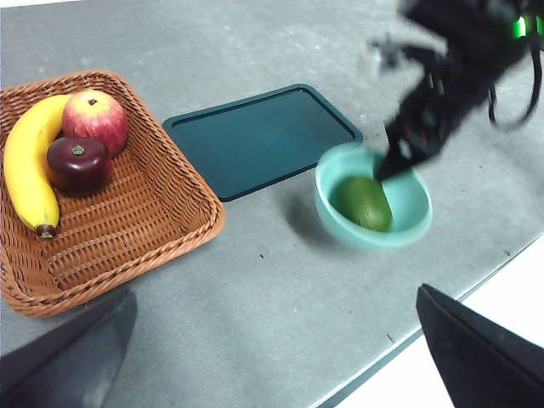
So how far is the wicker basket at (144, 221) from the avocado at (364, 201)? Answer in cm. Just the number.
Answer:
23.9
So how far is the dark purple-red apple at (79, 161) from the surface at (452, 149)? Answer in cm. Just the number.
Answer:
52.5
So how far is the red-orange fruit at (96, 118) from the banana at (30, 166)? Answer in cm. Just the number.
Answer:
8.1
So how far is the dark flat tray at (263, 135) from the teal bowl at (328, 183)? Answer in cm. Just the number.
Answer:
16.6
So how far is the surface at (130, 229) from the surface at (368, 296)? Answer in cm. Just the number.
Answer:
26.6
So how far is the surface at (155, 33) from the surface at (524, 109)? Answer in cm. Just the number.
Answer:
68.4
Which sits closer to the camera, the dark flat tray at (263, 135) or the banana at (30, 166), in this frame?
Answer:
banana
